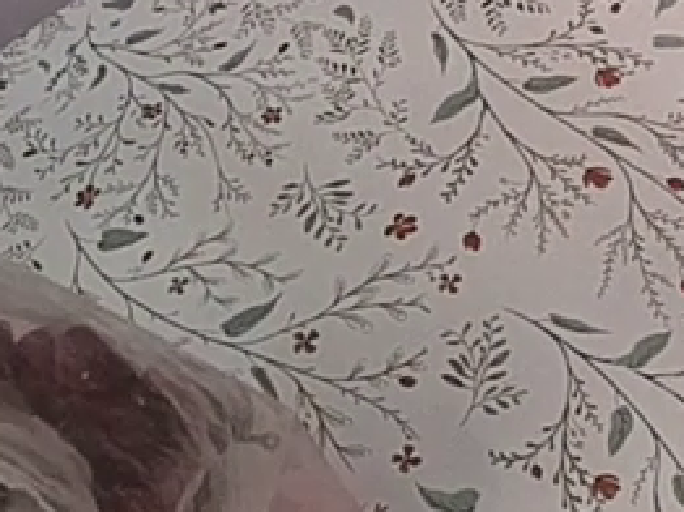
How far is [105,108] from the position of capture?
594mm

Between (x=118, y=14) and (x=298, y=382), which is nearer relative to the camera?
(x=298, y=382)

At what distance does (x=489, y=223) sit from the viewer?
1.474 ft

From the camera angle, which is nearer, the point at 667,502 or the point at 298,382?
the point at 667,502

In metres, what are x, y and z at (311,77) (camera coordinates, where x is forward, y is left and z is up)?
(0.553, 0.018, 0.112)

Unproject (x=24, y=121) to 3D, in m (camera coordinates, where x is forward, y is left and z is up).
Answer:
(0.614, 0.228, 0.100)

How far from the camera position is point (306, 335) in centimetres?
43.7

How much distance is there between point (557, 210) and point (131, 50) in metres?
0.343

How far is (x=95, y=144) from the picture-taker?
57.3 centimetres

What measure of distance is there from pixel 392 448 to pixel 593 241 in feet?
0.461

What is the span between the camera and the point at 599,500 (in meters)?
0.349

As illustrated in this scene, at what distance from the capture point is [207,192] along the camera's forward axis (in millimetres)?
516

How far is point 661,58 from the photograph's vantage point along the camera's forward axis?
1.593ft

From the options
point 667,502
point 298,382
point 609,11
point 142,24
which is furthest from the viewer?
point 142,24

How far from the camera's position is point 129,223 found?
51.9cm

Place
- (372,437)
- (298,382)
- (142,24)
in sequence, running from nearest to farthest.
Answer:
(372,437)
(298,382)
(142,24)

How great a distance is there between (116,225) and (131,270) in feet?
0.131

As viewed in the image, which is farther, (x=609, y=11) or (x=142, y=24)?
(x=142, y=24)

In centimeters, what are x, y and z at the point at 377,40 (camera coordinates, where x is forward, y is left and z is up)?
(55.7, -2.4, 13.6)

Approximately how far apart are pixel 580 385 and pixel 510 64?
213 millimetres

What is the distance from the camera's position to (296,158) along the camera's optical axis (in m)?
0.512

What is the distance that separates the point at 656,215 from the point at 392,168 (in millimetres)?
146

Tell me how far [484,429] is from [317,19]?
12.60 inches
